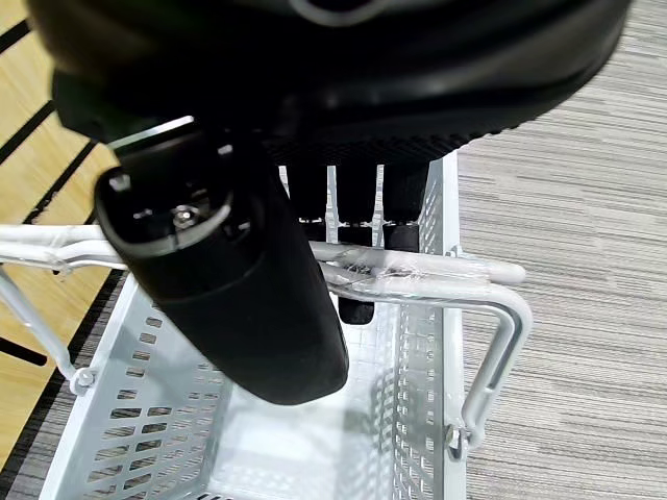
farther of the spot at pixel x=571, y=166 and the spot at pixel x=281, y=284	The spot at pixel x=571, y=166
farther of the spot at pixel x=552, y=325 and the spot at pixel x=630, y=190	The spot at pixel x=630, y=190
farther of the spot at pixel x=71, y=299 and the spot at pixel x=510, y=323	The spot at pixel x=71, y=299
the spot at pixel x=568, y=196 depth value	858 millimetres
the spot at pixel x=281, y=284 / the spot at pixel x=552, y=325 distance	764 millimetres
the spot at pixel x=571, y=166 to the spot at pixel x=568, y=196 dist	134 millimetres
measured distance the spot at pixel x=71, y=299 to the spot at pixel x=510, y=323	670 millimetres
